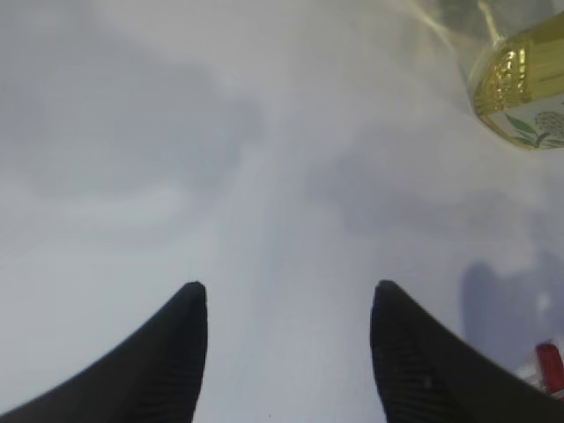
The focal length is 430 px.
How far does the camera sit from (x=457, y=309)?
0.260 m

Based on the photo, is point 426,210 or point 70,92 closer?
point 70,92

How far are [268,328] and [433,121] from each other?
153mm

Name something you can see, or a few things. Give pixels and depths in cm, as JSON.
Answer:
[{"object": "bottle", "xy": [519, 83], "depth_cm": 22.5}]

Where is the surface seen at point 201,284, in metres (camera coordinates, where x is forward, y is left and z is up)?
(0.234, 0.044, -0.047)

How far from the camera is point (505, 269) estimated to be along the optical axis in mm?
265

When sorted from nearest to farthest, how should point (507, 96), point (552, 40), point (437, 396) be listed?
point (437, 396) → point (552, 40) → point (507, 96)

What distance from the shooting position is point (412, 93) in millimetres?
254

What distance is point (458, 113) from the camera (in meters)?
0.259

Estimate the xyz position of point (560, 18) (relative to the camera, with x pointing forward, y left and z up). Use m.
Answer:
(0.214, -0.137, 0.087)

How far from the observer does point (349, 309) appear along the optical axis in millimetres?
249

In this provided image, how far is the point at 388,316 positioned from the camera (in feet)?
0.337

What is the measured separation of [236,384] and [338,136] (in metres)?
0.149

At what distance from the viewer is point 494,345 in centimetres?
26.5

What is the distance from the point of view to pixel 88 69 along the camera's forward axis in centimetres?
22.3

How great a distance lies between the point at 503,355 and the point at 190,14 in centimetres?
26.8

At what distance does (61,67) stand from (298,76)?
12.2 centimetres
